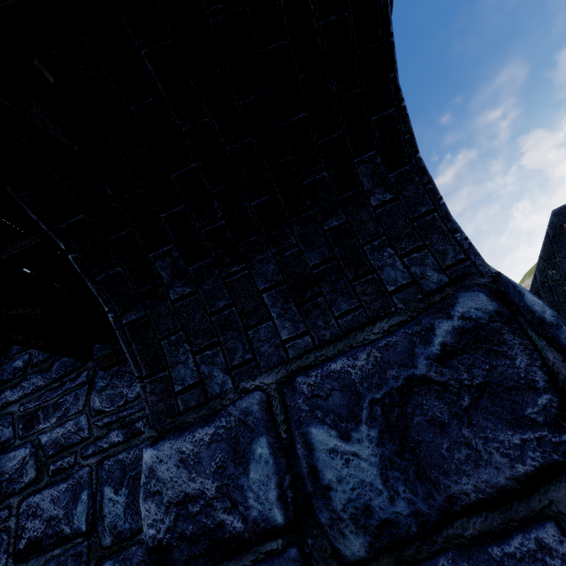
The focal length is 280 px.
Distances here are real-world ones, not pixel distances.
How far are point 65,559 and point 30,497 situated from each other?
80 centimetres

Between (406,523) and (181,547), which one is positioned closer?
(406,523)

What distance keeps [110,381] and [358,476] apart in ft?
11.1

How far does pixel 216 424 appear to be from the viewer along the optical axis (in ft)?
4.98

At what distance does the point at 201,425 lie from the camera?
1532 mm

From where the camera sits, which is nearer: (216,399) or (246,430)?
(246,430)

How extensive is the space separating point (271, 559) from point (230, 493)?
1.00 ft

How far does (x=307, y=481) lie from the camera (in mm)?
1327

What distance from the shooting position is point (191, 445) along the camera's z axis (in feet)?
4.92

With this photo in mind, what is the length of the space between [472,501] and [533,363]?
689 millimetres

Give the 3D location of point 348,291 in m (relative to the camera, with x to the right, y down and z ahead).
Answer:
(0.38, 0.05, 1.67)

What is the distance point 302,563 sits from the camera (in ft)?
3.95

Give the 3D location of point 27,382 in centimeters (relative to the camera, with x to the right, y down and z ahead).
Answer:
(-341, 133, 378)

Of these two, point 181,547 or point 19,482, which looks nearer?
point 181,547

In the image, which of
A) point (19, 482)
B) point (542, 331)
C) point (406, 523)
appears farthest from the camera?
point (19, 482)

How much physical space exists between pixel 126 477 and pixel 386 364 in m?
3.15

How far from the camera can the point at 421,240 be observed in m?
1.71

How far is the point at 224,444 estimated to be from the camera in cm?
147

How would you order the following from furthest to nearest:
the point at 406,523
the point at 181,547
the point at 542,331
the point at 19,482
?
the point at 19,482 > the point at 542,331 > the point at 181,547 > the point at 406,523

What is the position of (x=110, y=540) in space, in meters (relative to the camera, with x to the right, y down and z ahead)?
(-1.70, 2.54, 2.79)

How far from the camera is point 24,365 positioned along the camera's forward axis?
12.8 ft

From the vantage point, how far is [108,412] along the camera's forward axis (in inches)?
133

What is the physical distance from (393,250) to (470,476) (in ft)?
3.76
